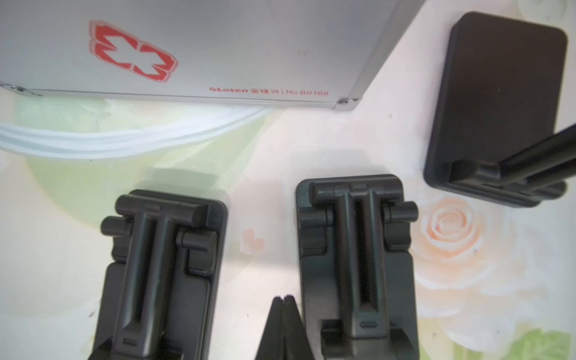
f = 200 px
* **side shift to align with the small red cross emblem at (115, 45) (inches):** left by 2.9
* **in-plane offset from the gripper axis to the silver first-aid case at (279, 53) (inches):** left by 0.1, up by 3.8
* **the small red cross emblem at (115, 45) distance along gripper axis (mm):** 41
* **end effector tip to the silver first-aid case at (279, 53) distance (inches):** 4.2
